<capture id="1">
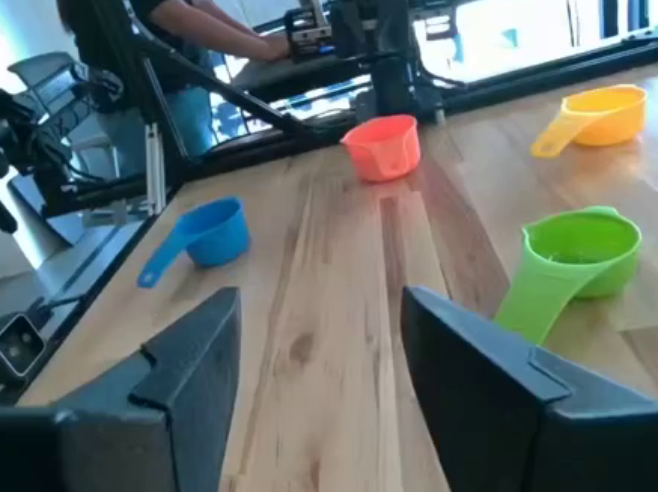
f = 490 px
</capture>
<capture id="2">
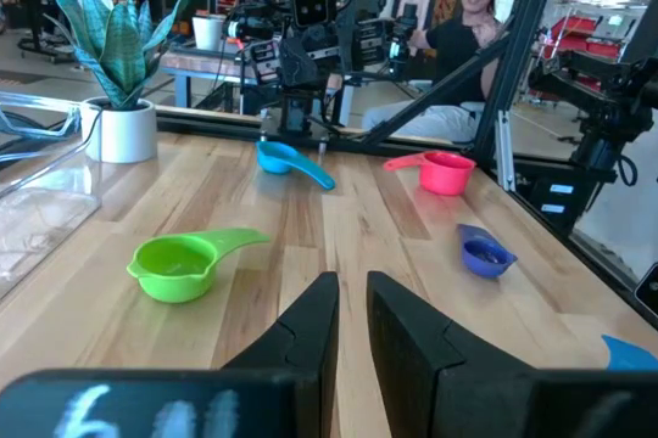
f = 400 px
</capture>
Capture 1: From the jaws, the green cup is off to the right as seen in the photo.
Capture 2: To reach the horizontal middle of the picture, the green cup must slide right.
